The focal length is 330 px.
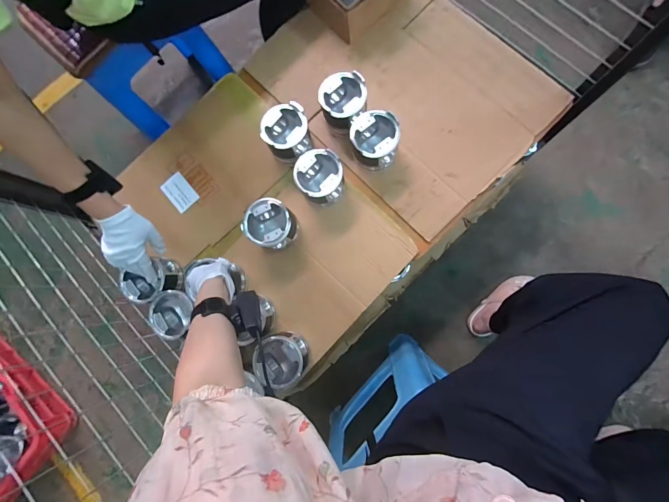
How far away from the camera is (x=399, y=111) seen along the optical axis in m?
0.755

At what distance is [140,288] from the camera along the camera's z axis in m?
0.708

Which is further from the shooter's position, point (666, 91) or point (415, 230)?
point (666, 91)

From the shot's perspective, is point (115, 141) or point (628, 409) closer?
point (628, 409)

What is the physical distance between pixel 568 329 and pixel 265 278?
57.6 cm

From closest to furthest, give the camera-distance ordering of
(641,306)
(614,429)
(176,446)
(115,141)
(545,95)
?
(176,446), (641,306), (545,95), (614,429), (115,141)

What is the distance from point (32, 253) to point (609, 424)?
1443 millimetres

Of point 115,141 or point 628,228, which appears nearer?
point 628,228

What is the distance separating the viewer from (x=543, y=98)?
2.329ft

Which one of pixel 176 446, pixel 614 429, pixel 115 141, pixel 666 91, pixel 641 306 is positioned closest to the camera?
pixel 176 446

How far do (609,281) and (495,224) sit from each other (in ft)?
1.619

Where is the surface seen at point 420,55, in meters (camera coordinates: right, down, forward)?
(0.201, -0.453, 0.763)

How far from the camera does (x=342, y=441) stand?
73.8 cm

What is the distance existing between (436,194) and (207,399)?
600mm

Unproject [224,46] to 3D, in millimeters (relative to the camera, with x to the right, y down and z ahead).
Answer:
(-400, -739, 1189)

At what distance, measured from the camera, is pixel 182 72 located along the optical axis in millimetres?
1195

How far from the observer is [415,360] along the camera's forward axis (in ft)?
2.555

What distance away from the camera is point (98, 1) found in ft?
1.811

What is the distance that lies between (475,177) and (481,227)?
0.361m

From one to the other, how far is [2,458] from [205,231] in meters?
0.880

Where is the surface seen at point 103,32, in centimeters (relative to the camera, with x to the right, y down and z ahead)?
(-49.2, -46.6, 70.0)

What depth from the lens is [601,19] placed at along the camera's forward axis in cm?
58.3

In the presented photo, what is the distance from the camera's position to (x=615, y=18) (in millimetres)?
568
